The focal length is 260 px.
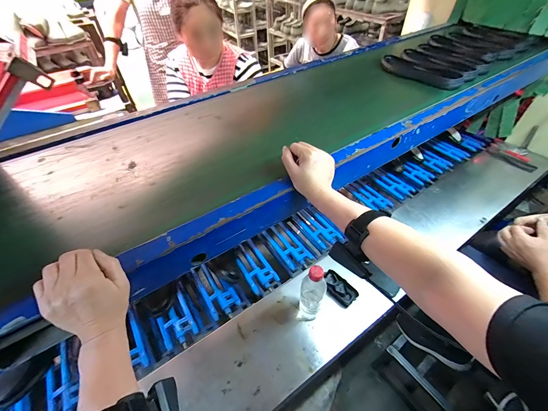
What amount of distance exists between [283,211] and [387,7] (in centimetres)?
185.2

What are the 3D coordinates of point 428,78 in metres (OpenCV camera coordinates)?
(0.500, -0.412, 0.838)

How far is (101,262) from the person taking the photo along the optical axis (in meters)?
0.35

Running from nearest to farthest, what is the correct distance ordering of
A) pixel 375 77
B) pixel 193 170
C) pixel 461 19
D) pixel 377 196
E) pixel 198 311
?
pixel 193 170
pixel 375 77
pixel 198 311
pixel 377 196
pixel 461 19

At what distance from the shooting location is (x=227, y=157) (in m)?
0.56

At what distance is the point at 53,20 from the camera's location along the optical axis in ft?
4.38

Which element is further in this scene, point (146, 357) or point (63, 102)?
point (63, 102)

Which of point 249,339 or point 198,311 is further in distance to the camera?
point 198,311

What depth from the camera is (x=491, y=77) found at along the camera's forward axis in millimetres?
807

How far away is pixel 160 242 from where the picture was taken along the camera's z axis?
0.40 meters

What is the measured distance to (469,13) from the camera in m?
1.23

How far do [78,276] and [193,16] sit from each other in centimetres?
96.4

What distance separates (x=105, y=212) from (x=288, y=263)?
0.57 m

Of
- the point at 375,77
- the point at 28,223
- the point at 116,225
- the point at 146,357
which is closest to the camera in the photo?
the point at 116,225

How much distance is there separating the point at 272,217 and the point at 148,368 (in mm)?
547

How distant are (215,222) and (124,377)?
8.91 inches

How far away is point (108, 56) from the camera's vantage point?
131.6 cm

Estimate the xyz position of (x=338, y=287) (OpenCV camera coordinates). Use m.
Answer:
(0.186, 0.235, 0.744)

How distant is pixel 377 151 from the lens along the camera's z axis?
58.4 centimetres

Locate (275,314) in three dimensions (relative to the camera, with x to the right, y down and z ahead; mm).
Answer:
(5, 302, 715)

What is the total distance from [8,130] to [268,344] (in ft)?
4.16

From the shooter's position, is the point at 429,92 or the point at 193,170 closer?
the point at 193,170

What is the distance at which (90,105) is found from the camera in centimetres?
120.1
